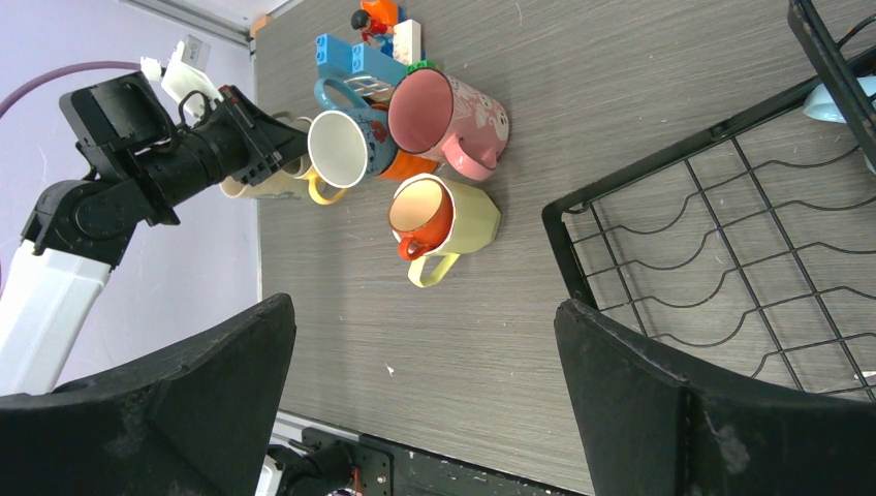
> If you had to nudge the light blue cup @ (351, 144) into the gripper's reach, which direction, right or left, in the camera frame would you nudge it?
right
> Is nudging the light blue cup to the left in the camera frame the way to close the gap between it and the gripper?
no
